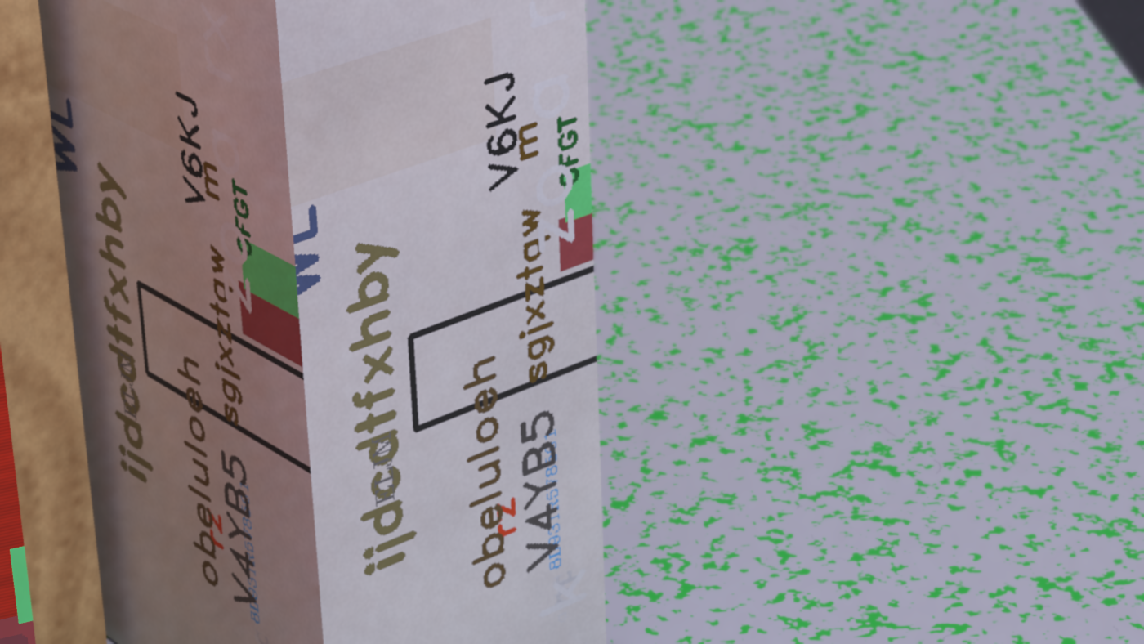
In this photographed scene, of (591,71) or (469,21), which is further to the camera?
(591,71)

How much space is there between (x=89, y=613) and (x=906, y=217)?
0.281 m

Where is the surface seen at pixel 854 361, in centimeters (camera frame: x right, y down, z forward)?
(6.7, 0.9, 79.5)

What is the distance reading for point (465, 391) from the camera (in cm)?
62.2

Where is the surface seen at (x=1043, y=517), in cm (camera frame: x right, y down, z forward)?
(10.1, 4.2, 72.4)

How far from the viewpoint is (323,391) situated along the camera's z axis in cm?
60.0

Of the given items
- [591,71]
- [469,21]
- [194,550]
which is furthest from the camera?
[591,71]

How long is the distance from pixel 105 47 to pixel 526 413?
10.4 centimetres

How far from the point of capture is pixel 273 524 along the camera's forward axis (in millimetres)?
620

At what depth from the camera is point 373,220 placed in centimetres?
59.4

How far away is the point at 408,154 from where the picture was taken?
595 millimetres

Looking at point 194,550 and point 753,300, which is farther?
point 753,300

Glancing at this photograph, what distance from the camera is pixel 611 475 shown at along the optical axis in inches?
29.43

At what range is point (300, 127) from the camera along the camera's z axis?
1.893 feet

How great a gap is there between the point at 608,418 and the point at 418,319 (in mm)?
169

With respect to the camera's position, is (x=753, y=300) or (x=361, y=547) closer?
(x=361, y=547)

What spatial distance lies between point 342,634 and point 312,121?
102 mm

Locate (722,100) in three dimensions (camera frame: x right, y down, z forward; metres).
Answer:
(0.042, -0.062, 0.946)

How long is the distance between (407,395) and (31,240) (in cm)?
8.1

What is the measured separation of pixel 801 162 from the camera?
2.967 feet

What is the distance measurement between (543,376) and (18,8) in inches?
4.67

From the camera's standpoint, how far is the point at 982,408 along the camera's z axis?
771 mm

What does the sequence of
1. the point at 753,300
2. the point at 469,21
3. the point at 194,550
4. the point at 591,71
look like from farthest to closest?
the point at 591,71 > the point at 753,300 > the point at 194,550 > the point at 469,21
